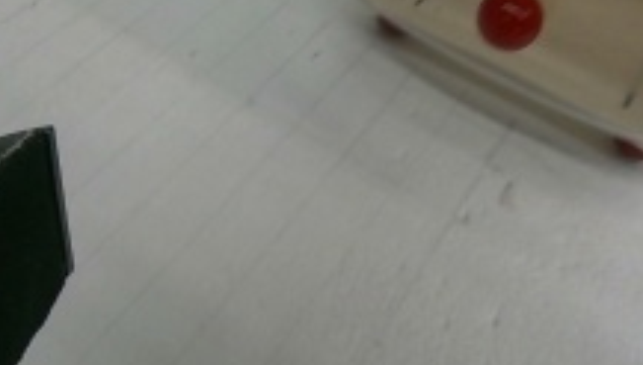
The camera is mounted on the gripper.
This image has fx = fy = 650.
The distance from the camera to the red knob at x=511, y=16 comes out to 165mm.
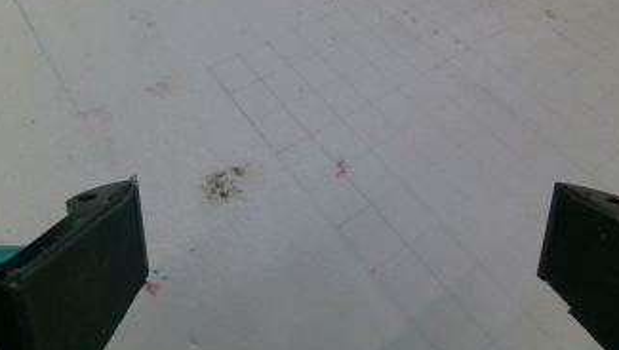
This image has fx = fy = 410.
The distance from the camera to the brown stain at x=223, y=183 comes out to 194mm.
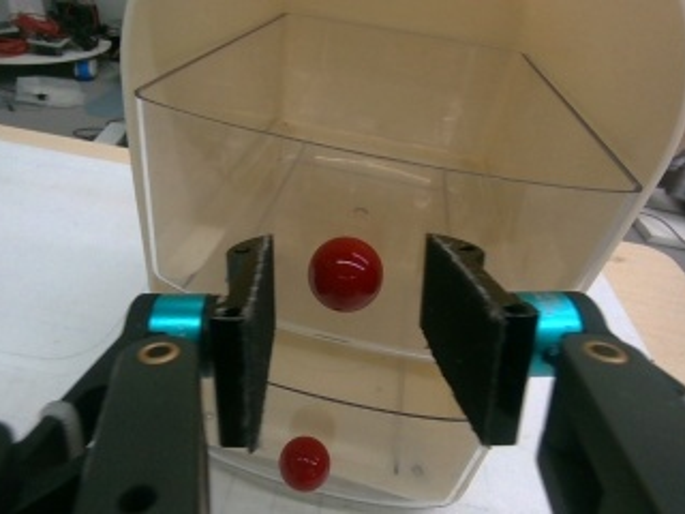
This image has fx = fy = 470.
The distance from the camera to the point at x=388, y=138 comes out to 280mm.
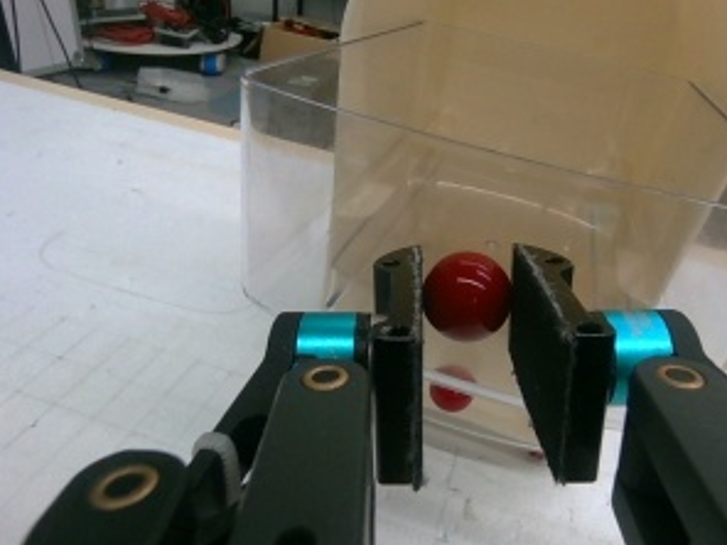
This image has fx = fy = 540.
The distance from the camera to the point at x=170, y=128 comes out to 516mm.
